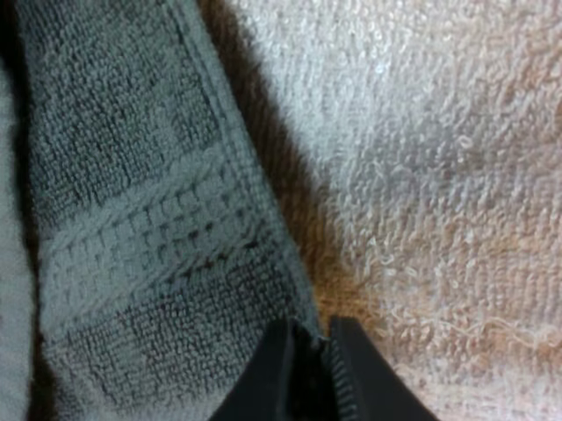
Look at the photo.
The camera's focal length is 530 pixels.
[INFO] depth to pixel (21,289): 15.4 centimeters
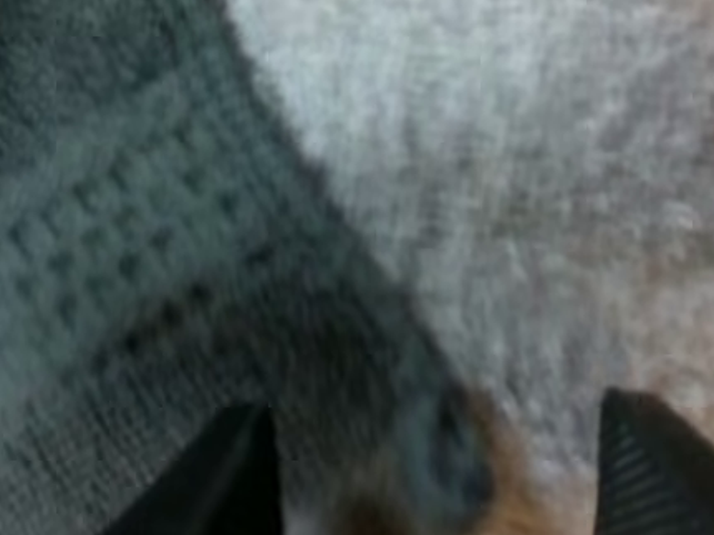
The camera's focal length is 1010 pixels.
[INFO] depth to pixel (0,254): 13.8 centimeters
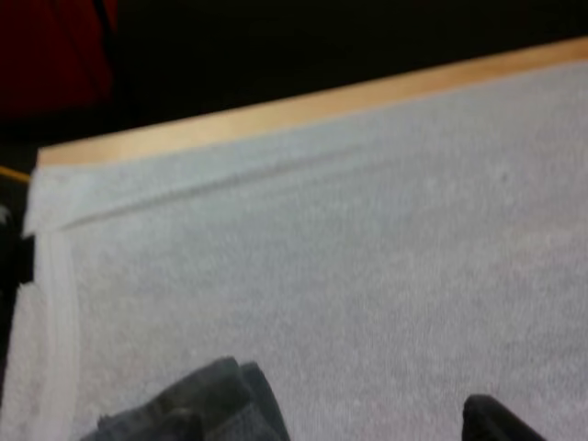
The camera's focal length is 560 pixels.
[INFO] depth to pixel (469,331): 49.2 centimeters
